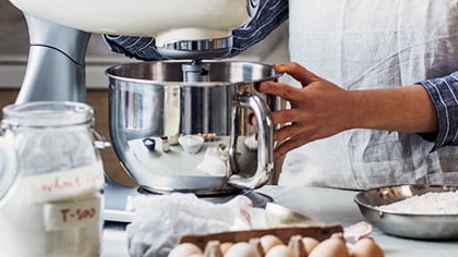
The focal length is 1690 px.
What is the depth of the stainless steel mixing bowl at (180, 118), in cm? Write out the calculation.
Endpoints: (108, 127), (273, 127)
Actual span ≈ 19.8 cm
Apparent span = 273 − 108 = 165 px
Depth = focal length × actual span / apparent span = 1690 × 19.8 / 165 = 202.8 cm
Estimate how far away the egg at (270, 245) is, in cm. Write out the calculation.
Endpoints: (259, 243), (282, 243)
Actual span ≈ 2.4 cm
Apparent span = 282 − 259 = 23 px
Depth = focal length × actual span / apparent span = 1690 × 2.4 / 23 = 176.3 cm
